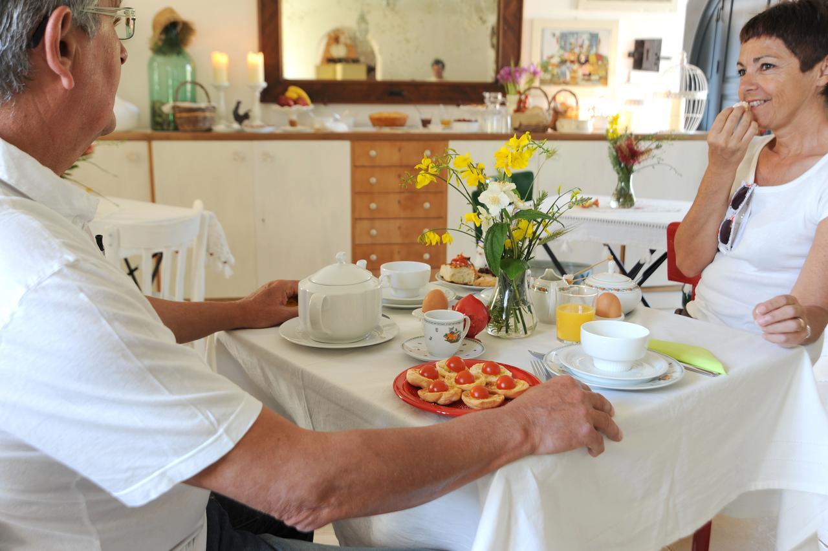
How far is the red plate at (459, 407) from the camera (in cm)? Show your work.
Edges: (393, 388), (541, 382)
True size ≈ 21.0 cm
Apparent size = √((541 - 393)² + (388 - 382)²) = 148 px
Focal length ≈ 720 px
Distance from the camera = focal length · true size / apparent size = 720 · 21.0 / 148 = 102.2 cm
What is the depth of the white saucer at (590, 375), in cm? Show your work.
Edges: (544, 362), (684, 375)
True size ≈ 21.2 cm
Apparent size = √((684 - 544)² + (375 - 362)²) = 141 px
Distance from the camera = focal length · true size / apparent size = 720 · 21.2 / 141 = 108.3 cm
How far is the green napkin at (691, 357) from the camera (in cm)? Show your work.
Edges: (648, 343), (725, 368)
True size ≈ 13.3 cm
Apparent size = √((725 - 648)² + (368 - 343)²) = 81 px
Distance from the camera = focal length · true size / apparent size = 720 · 13.3 / 81 = 118.2 cm
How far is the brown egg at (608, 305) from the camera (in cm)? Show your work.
Edges: (595, 305), (621, 305)
True size ≈ 5.1 cm
Apparent size = 621 - 595 = 26 px
Distance from the camera = focal length · true size / apparent size = 720 · 5.1 / 26 = 141.2 cm
